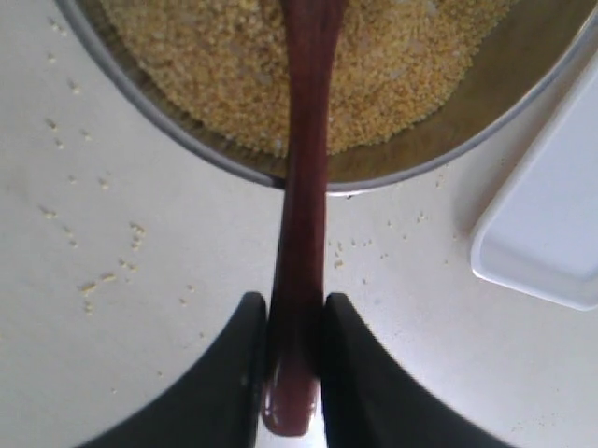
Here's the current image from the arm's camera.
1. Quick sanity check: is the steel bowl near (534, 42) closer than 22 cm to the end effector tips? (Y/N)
Y
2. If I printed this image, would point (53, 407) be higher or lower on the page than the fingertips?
lower
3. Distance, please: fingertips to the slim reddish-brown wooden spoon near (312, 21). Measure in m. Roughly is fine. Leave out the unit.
0.07
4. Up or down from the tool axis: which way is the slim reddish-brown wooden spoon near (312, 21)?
up
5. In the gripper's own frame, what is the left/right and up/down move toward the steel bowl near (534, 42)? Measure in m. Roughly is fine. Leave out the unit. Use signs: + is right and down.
[0.06, -0.07]
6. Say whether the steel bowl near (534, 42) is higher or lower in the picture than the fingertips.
higher
